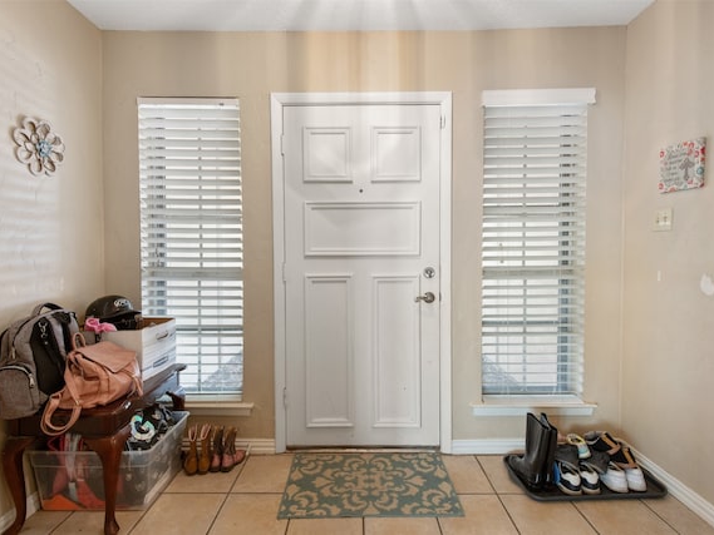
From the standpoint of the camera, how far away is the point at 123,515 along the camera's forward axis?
1.68m

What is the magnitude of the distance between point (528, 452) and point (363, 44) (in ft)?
7.82

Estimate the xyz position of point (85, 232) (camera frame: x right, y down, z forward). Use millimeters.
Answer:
(-1487, -194, 2036)

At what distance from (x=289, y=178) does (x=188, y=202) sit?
24.0 inches

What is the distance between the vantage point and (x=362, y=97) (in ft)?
6.93

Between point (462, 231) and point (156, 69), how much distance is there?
6.52 ft

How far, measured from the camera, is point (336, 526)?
5.26ft

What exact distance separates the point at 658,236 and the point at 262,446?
2.42 metres

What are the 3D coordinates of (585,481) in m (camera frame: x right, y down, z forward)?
(1.11, 1.05, 1.82)

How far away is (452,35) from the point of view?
2.10 meters

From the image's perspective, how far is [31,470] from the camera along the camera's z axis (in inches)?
66.5

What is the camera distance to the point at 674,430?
1806 mm

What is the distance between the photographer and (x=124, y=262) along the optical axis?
7.14 feet

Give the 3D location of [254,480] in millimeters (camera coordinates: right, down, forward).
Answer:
(-535, 1108, 1931)

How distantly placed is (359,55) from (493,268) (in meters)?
1.45

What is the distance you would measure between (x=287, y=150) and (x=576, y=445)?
2.23 m

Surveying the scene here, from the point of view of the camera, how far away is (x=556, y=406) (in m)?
2.15

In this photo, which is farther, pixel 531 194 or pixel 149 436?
pixel 531 194

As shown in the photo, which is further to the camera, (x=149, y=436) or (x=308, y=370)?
(x=308, y=370)

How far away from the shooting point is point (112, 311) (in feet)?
5.98

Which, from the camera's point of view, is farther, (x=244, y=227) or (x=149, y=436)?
(x=244, y=227)
